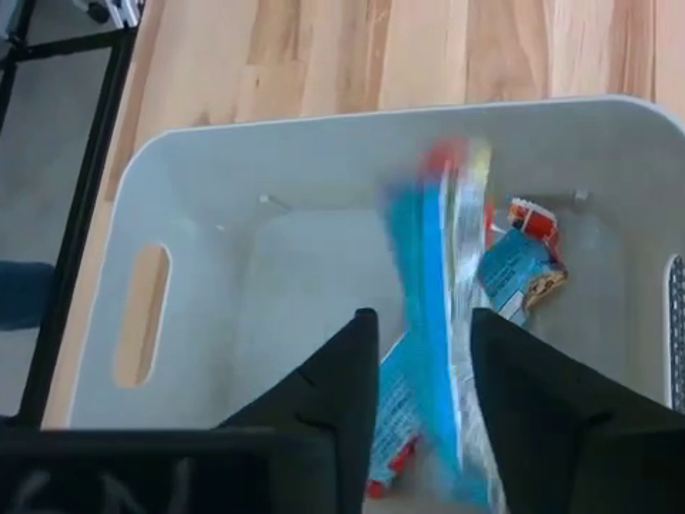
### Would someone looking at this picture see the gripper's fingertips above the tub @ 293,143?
no

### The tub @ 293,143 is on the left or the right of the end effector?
left

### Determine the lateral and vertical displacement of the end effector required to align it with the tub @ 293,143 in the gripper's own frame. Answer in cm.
left 4.7; up 3.3

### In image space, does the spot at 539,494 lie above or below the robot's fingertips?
below

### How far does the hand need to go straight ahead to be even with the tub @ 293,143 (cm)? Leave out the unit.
8.0

